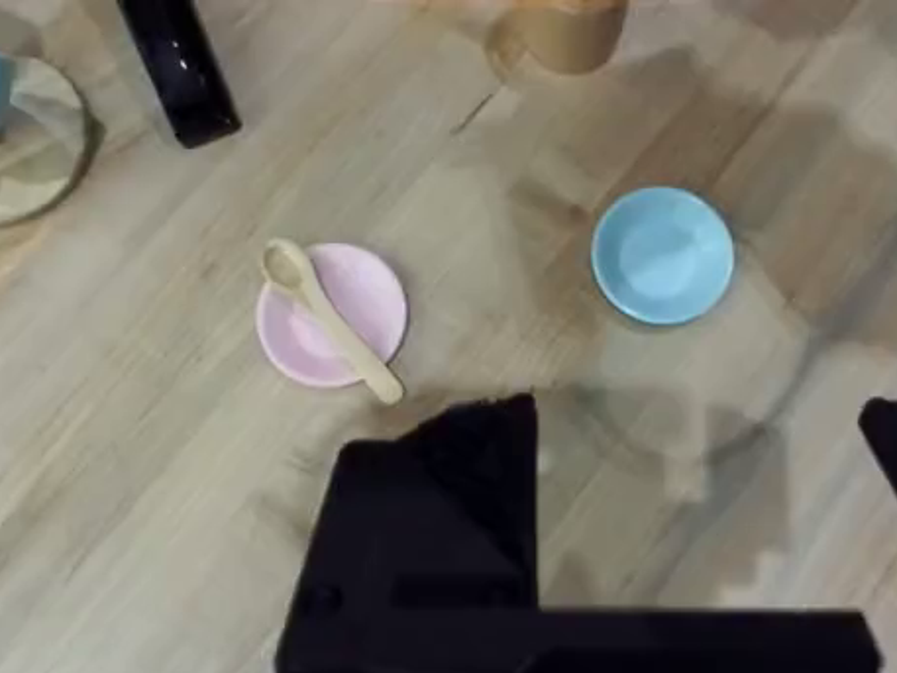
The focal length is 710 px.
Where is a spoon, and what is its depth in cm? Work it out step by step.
Location: (289, 267)
Endpoints: (266, 245), (403, 391)
Size in the image = √((403 - 266)² + (391 - 245)²) = 200 px
Real size ≈ 10.9 cm
Depth = focal length · real size / size in the image = 710 · 10.9 / 200 = 38.7 cm
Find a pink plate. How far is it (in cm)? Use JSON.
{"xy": [362, 287], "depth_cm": 39.1}
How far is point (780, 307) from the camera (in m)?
0.408
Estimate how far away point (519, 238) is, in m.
0.407
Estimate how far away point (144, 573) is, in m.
0.370
